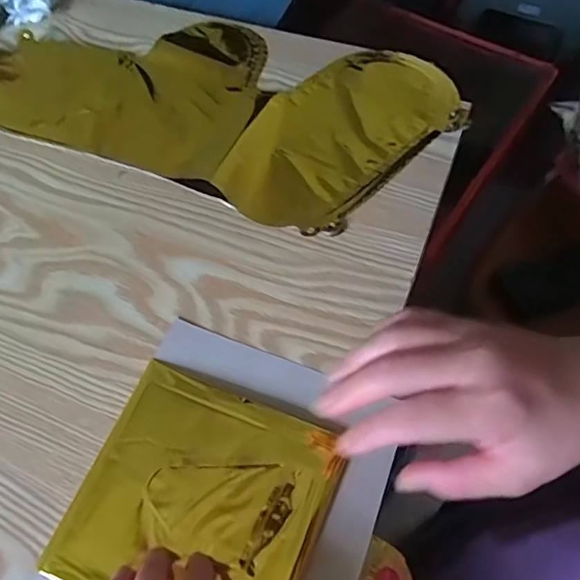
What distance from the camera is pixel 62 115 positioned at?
1.560ft

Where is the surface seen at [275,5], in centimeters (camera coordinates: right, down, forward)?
(-1.8, -32.6, 61.7)

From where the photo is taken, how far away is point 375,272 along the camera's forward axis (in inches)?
15.44

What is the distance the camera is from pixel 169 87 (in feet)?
1.586

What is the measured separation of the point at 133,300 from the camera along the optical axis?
14.97 inches

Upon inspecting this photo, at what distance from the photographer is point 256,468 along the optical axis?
315 millimetres

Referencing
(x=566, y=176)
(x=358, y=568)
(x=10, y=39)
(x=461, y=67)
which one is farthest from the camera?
(x=461, y=67)

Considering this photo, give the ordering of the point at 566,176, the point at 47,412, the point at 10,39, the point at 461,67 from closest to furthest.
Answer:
the point at 47,412
the point at 10,39
the point at 566,176
the point at 461,67

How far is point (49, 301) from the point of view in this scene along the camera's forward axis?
1.244ft

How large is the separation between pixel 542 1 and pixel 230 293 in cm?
176.1

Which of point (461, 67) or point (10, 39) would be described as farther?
point (461, 67)

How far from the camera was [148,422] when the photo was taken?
329mm

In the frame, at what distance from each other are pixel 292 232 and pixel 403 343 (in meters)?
0.152

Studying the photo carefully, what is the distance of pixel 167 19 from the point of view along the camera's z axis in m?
0.537

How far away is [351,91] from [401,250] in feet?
0.547

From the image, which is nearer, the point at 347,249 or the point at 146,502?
the point at 146,502

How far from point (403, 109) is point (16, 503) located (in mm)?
417

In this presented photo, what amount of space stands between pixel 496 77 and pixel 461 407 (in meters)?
0.829

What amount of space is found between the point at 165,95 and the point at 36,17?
196mm

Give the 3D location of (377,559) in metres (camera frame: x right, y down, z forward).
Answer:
(0.048, 0.151, 0.308)

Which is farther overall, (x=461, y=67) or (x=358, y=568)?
(x=461, y=67)

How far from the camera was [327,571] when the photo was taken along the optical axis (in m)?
0.300

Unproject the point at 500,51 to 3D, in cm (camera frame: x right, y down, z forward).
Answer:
(34.5, -39.5, 92.3)
